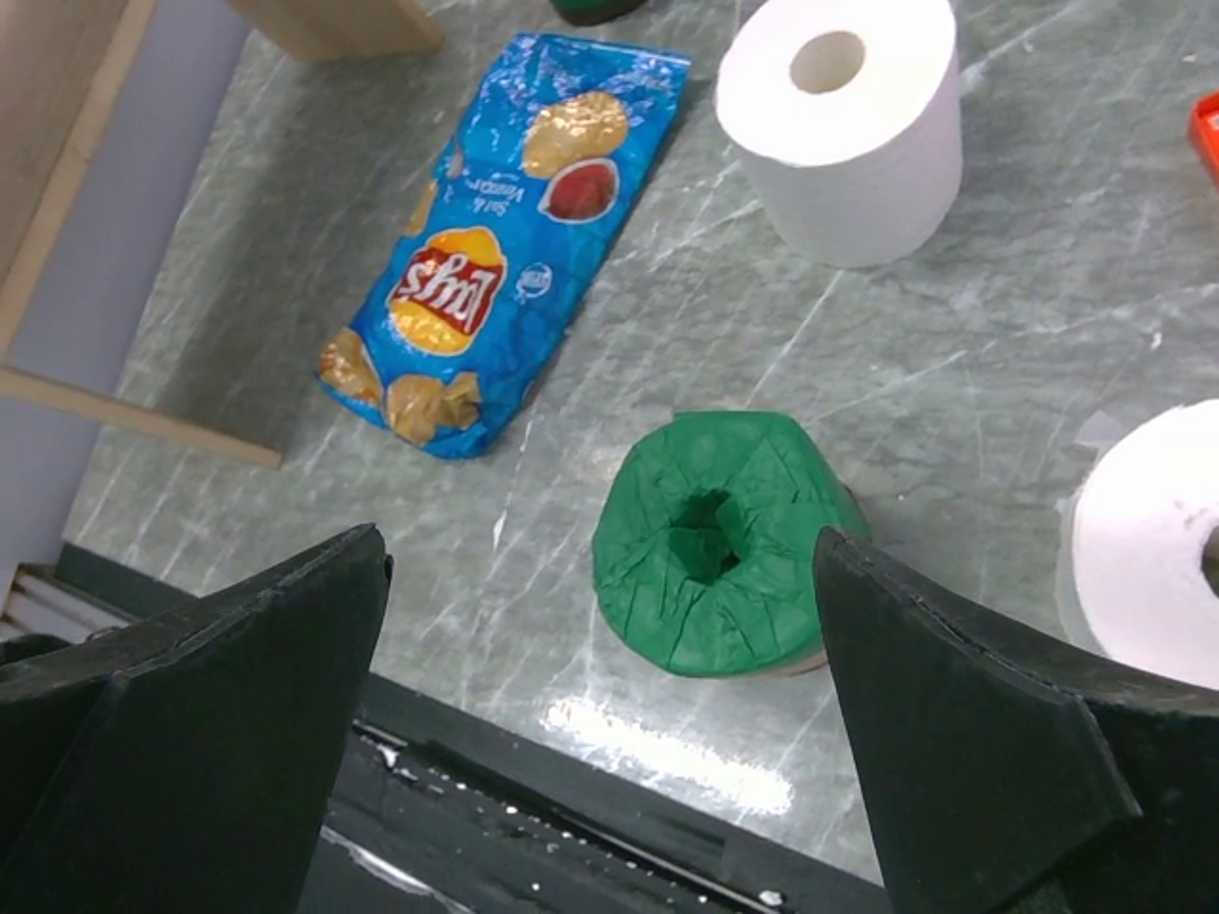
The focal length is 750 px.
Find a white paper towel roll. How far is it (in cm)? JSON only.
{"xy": [835, 94], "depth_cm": 34.3}
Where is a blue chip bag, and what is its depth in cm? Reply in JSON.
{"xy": [539, 172], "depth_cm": 52.5}
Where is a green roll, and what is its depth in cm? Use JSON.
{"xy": [717, 509], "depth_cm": 32.2}
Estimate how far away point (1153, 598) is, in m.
0.244
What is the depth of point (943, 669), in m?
0.089
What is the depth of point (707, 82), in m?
0.506
